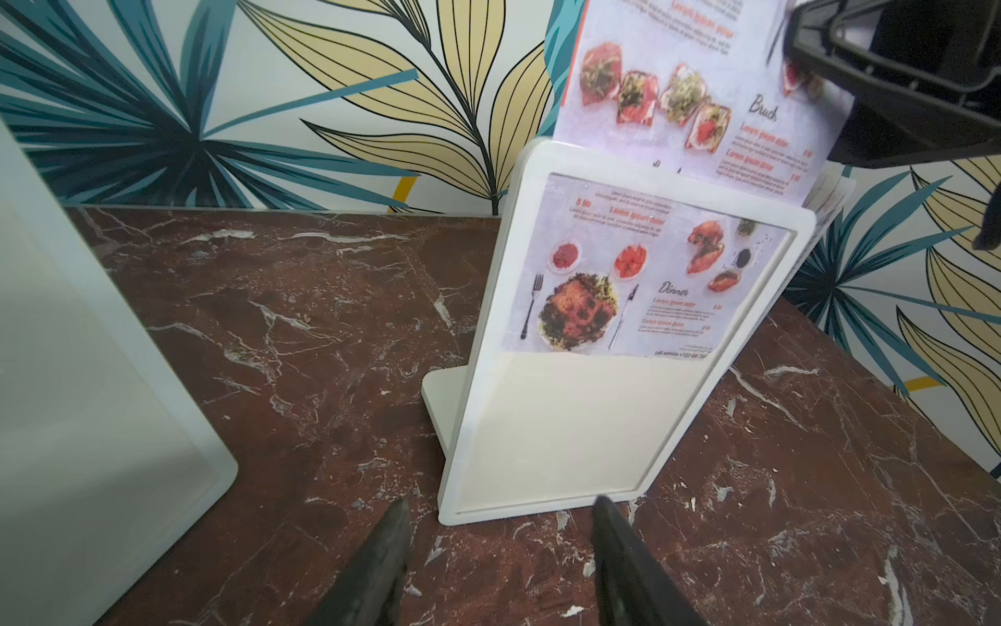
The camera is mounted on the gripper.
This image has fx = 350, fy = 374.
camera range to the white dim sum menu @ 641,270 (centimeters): 17
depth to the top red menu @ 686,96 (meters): 0.14
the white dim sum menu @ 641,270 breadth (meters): 0.08
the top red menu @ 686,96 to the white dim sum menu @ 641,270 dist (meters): 0.07
